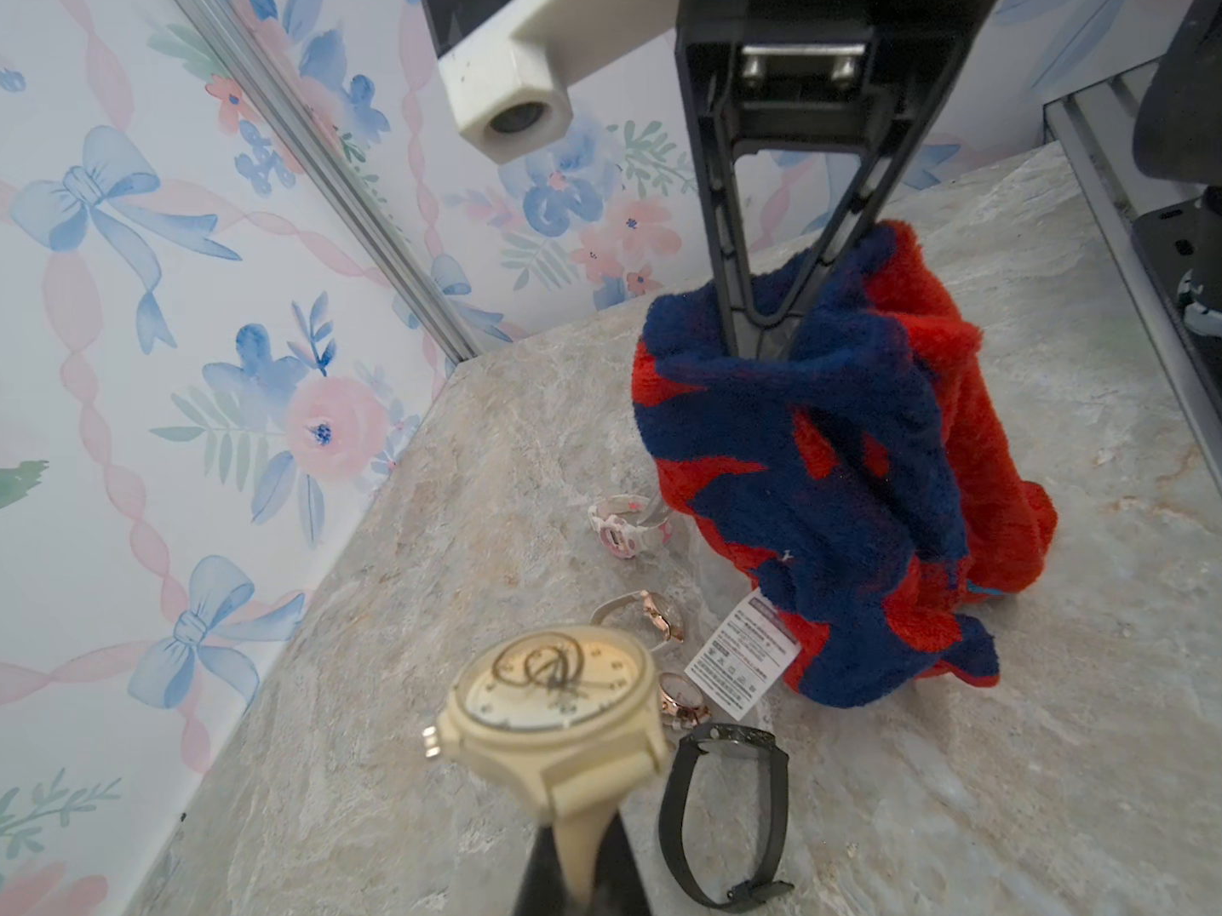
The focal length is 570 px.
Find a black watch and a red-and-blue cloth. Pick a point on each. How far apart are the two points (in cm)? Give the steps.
Black watch: at (761, 887), depth ≈ 24.2 cm
Red-and-blue cloth: at (835, 466), depth ≈ 16.7 cm
Gap in the image plane ≈ 16.4 cm
Depth gap = 24.2 − 16.7 = 7.5 cm
Distance = √(gap in the image plane² + depth gap²) = √(16.4² + 7.5²) = 18.0 cm
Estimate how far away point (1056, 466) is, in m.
0.298
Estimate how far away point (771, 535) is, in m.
0.189
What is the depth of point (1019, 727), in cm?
23.8
